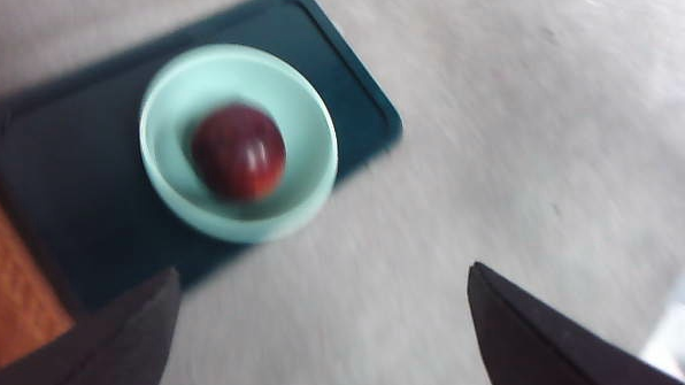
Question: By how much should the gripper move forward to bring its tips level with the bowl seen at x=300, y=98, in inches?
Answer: 9.7 inches

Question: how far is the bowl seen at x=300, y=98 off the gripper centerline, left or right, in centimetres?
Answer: 1.9 centimetres to the left

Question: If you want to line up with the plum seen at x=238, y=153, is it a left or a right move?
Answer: Left

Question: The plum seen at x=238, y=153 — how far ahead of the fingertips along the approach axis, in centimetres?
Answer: 19.8 centimetres

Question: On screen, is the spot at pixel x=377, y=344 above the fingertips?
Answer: No

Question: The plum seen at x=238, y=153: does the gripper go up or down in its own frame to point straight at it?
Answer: Down

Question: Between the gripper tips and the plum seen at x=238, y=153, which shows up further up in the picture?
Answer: The plum seen at x=238, y=153

